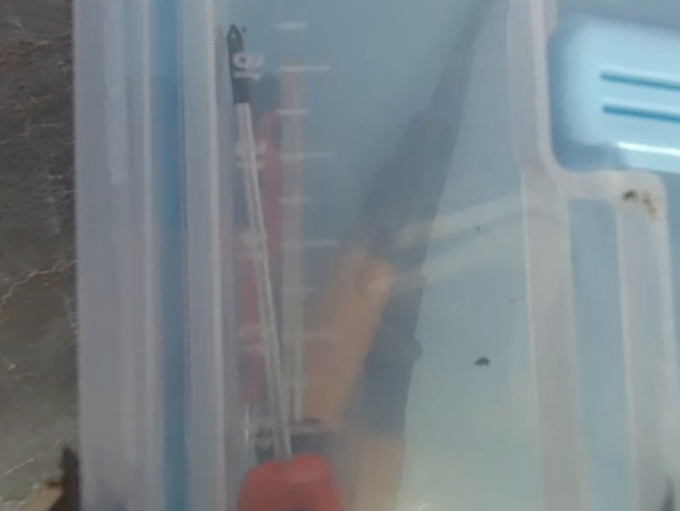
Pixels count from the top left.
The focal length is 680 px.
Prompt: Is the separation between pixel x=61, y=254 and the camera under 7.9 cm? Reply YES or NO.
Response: NO

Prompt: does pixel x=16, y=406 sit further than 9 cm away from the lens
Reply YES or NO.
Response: YES

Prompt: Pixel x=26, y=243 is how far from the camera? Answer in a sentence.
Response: It's about 19.0 cm away.

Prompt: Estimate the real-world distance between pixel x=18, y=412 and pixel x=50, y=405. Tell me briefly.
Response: 0.8 cm

